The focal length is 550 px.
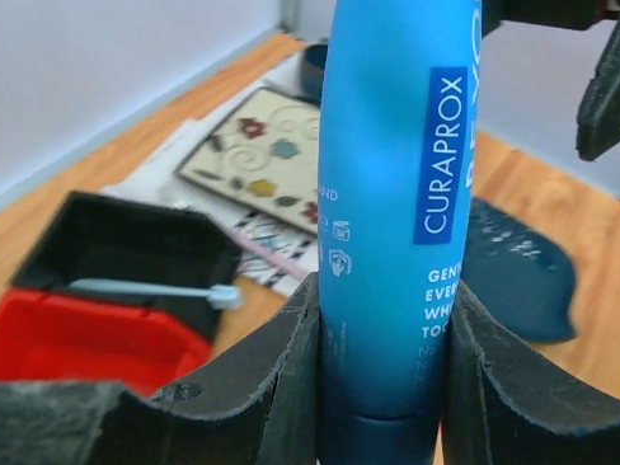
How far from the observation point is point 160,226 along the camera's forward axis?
609 millimetres

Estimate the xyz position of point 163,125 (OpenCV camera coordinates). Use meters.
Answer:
(-0.197, -0.148, 0.784)

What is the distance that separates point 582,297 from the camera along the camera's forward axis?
2.101 ft

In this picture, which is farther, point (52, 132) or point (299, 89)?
point (299, 89)

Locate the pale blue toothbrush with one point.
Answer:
[151,289]

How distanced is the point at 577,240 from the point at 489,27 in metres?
0.571

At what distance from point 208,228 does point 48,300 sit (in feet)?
0.523

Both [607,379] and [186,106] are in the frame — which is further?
[186,106]

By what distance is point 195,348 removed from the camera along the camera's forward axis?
53.0 cm

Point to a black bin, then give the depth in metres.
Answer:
[126, 252], 0.645 metres

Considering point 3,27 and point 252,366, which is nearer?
point 252,366

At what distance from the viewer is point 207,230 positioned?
60.2 cm

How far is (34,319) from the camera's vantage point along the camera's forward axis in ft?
1.769

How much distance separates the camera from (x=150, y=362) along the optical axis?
0.566 metres

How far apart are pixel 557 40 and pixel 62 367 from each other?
0.723m

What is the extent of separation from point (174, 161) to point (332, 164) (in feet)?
2.170

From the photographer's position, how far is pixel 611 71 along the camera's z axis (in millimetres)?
124

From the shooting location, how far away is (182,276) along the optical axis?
62.8cm

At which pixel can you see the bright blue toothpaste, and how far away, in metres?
(399, 163), 0.092 metres

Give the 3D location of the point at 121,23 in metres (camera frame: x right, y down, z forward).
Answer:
(-0.233, -0.262, 0.718)
